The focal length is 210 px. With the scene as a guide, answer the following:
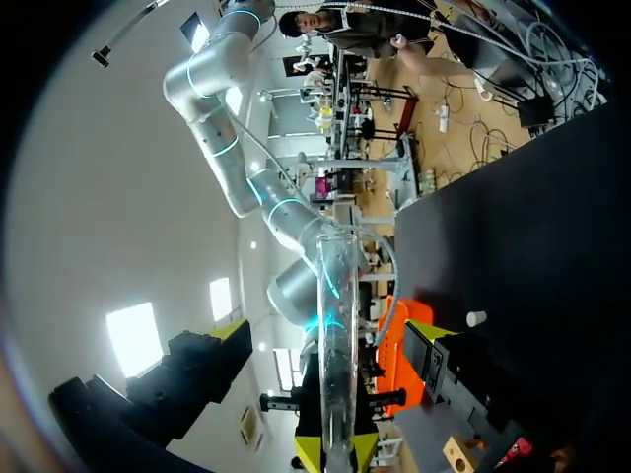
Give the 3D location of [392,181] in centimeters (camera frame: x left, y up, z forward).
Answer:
(-82.1, 79.9, 239.4)

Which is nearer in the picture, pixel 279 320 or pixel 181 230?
pixel 181 230

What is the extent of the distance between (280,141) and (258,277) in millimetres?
3777

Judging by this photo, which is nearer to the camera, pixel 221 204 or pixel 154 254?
pixel 154 254

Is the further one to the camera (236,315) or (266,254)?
(266,254)

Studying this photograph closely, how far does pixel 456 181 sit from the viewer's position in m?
0.298

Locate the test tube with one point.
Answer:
[335, 297]

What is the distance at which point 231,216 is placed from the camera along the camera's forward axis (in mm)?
3524

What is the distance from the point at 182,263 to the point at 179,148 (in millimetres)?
1417

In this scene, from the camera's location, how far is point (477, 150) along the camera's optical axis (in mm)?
975

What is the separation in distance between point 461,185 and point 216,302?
3.232 m

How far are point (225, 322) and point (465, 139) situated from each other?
3.814 meters

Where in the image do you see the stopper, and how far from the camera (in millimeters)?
[475,317], 223 millimeters

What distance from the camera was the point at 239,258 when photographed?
370.0cm

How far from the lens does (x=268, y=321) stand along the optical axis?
5.100m

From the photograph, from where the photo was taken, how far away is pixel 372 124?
11.332ft

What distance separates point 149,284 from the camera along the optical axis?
1480 millimetres

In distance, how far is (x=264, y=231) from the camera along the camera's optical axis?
208.74 inches

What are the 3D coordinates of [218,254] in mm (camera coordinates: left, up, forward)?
(1719, -126, 3043)
